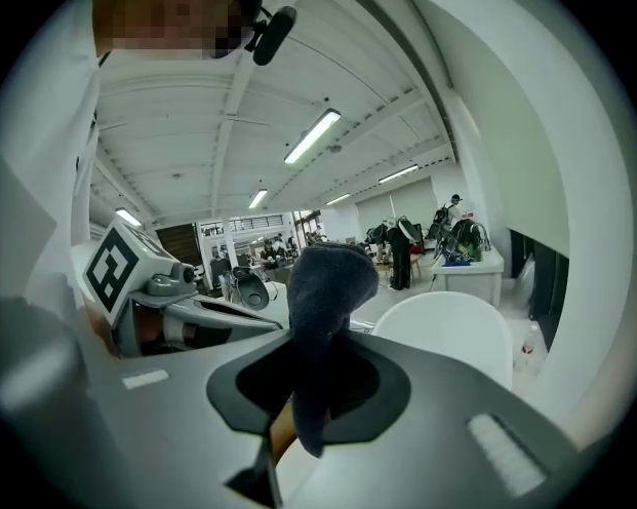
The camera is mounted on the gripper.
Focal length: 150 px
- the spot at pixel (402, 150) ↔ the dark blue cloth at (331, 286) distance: 426.0 centimetres.
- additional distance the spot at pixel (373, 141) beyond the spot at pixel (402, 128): 35.8 centimetres.
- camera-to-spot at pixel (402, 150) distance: 297.0 centimetres.
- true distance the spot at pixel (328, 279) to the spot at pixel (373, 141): 348.1 centimetres.
